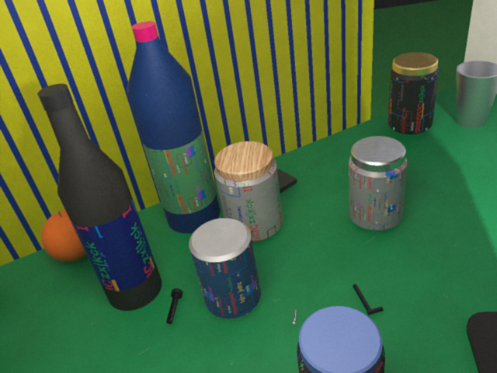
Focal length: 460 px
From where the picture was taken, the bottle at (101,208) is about 0.511 metres away.
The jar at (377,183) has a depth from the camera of 0.612 metres.
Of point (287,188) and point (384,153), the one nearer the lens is point (384,153).
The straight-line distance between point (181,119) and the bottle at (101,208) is 0.168 metres.
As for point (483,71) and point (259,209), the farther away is point (483,71).
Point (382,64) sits 2.609 metres from the camera.
